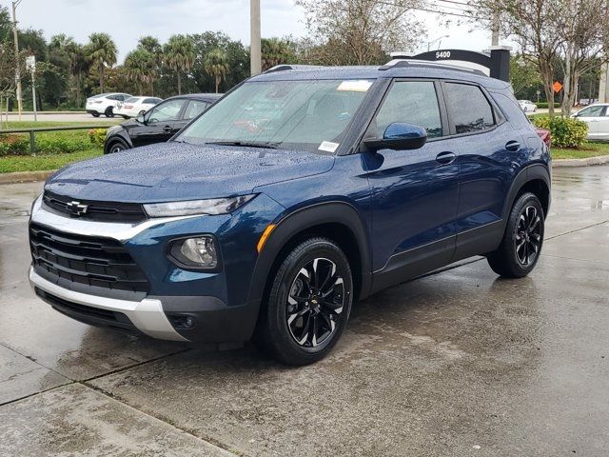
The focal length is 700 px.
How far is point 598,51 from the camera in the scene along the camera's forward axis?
22641 mm

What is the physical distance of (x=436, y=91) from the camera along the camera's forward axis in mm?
5305

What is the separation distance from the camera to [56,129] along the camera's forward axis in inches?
631

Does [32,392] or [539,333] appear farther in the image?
[539,333]

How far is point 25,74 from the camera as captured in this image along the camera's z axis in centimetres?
2211

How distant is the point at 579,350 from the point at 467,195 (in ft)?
4.59

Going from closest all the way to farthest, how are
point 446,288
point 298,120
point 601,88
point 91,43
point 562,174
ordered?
point 298,120, point 446,288, point 562,174, point 601,88, point 91,43

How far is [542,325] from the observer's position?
510cm

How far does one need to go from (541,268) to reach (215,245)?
169 inches

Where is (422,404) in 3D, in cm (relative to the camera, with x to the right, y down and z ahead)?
(64, 95, 376)

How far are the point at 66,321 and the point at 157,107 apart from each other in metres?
9.01

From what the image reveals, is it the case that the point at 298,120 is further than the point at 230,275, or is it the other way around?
the point at 298,120

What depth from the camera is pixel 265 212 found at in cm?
379

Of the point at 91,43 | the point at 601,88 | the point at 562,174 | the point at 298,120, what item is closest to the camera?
the point at 298,120

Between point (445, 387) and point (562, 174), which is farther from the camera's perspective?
point (562, 174)

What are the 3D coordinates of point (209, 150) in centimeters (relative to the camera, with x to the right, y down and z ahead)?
(-62, -51, 457)

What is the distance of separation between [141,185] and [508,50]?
1539cm

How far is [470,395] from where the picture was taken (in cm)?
388

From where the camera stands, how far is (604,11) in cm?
2152

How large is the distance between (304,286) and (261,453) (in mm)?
1153

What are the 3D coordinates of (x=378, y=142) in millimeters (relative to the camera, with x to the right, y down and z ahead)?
(470, -549, 4438)

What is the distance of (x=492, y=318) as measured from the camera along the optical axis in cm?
527

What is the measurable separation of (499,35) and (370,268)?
20680 millimetres
